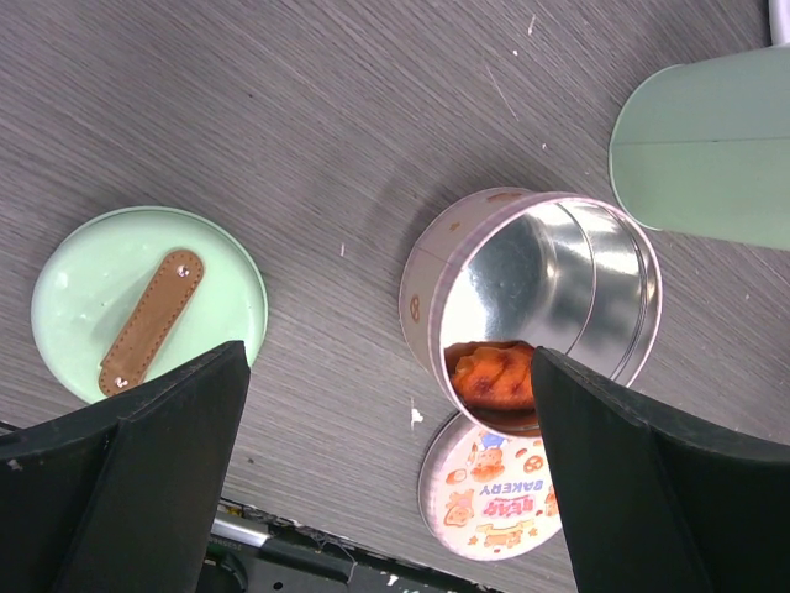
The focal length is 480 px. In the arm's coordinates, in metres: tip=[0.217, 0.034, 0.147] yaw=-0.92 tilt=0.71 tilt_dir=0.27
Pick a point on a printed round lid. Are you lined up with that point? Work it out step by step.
Printed round lid: at (494, 488)
Spot straight below the gripper: (319, 276)
Offset right in the image ≈ 0.116 m
Offset up in the image ≈ -0.153 m
Image right, in the arm's axes = (cos(yaw), sin(yaw)) = (cos(-0.92), sin(-0.92)) = (0.606, -0.796)
Image up, in the arm's axes = (-sin(yaw), cos(yaw)) = (0.796, 0.606)
Move = offset right × image right + offset up × image up = 0.116 × (0.606, -0.796) + (-0.153) × (0.796, 0.606) = (-0.051, -0.185) m
Target = tip + move = (0.217, 0.034) + (-0.051, -0.185) = (0.166, -0.151) m
Length of the move = √((-0.051)² + (-0.185)²) = 0.192 m
Lined up (within 0.02 m)? 0.192 ≥ 0.02, so no
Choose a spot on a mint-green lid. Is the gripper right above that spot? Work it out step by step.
Mint-green lid: at (87, 272)
Spot straight below the gripper: (319, 276)
Offset right in the image ≈ -0.110 m
Offset up in the image ≈ 0.012 m
Image right, in the arm's axes = (cos(yaw), sin(yaw)) = (cos(-0.92), sin(-0.92)) = (0.606, -0.796)
Image up, in the arm's axes = (-sin(yaw), cos(yaw)) = (0.796, 0.606)
Move = offset right × image right + offset up × image up = -0.110 × (0.606, -0.796) + 0.012 × (0.796, 0.606) = (-0.057, 0.095) m
Target = tip + move = (0.217, 0.034) + (-0.057, 0.095) = (0.160, 0.129) m
Length of the move = √((-0.057)² + 0.095²) = 0.111 m
Lined up (within 0.02 m)? 0.111 ≥ 0.02, so no
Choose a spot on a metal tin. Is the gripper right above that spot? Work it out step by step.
Metal tin: at (543, 309)
Spot straight below the gripper: (319, 276)
Offset right in the image ≈ 0.150 m
Offset up in the image ≈ -0.030 m
Image right, in the arm's axes = (cos(yaw), sin(yaw)) = (cos(-0.92), sin(-0.92)) = (0.606, -0.796)
Image up, in the arm's axes = (-sin(yaw), cos(yaw)) = (0.796, 0.606)
Move = offset right × image right + offset up × image up = 0.150 × (0.606, -0.796) + (-0.030) × (0.796, 0.606) = (0.067, -0.138) m
Target = tip + move = (0.217, 0.034) + (0.067, -0.138) = (0.284, -0.104) m
Length of the move = √(0.067² + (-0.138)²) = 0.153 m
Lined up (within 0.02 m)? 0.153 ≥ 0.02, so no
